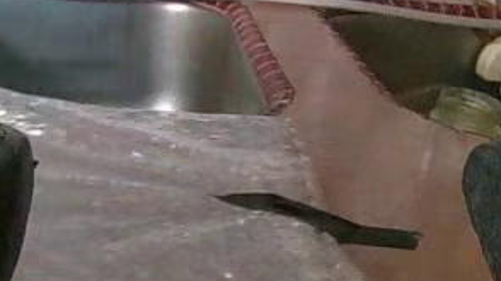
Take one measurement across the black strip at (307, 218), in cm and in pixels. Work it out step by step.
Actual span ≈ 9.2 cm
Edge pixels: (219, 195), (417, 247)
Span in pixels = √((417 - 219)² + (247 - 195)²) = 205 px
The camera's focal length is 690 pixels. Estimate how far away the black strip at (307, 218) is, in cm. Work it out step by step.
Depth = focal length · actual span / span in pixels = 690 · 9.2 / 205 = 31.0 cm
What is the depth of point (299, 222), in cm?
29.4
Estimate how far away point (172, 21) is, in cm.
68.3
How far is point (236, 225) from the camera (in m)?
0.28
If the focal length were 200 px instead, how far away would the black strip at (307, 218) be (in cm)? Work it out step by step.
Depth = focal length · actual span / span in pixels = 200 · 9.2 / 205 = 9.0 cm
